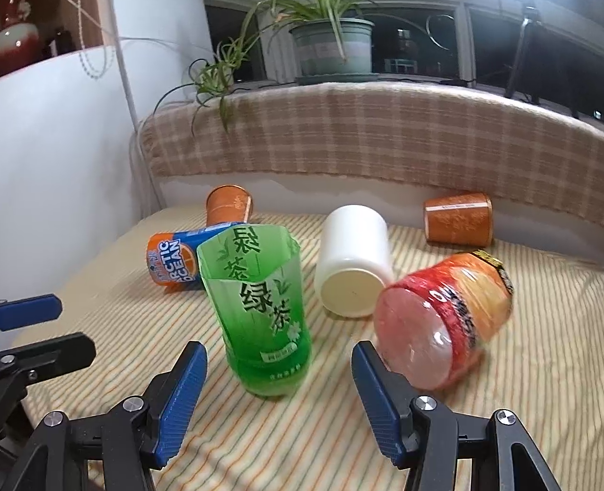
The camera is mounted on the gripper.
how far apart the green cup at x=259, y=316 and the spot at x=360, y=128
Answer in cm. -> 29.5cm
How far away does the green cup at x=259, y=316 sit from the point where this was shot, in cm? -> 15.1cm
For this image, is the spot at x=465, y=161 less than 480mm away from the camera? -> Yes
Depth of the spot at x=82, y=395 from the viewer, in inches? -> 7.5in
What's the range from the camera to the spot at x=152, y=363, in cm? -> 23.0cm
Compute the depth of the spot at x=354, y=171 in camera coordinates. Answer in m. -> 0.392m
